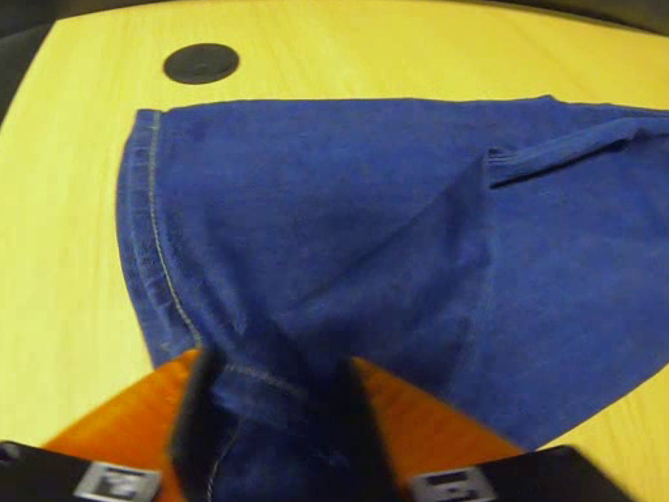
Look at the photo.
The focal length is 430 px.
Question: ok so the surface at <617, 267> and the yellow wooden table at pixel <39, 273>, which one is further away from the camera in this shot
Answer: surface at <617, 267>

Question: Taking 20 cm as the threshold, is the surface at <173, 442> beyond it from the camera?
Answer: Nope

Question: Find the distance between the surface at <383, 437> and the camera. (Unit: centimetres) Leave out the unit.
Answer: 9.5

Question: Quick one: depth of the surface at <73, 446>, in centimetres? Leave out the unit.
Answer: 7.5

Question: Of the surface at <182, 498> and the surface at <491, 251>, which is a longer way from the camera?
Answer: surface at <491, 251>

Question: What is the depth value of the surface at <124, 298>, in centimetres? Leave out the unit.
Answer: 16.4

